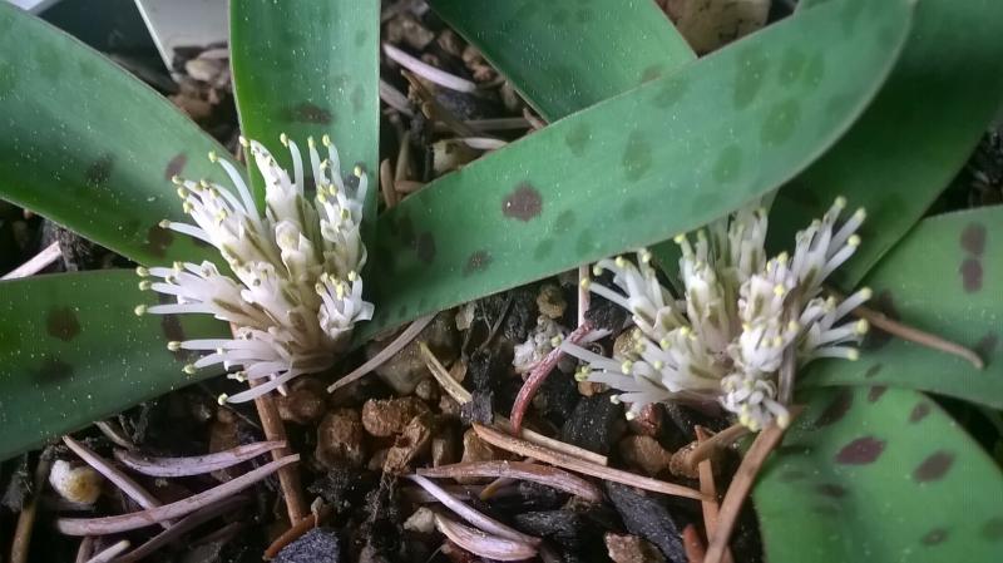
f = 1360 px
The dried brown stem at (169,508) length? No need to be exact.
Answer:
Around 1 inch.
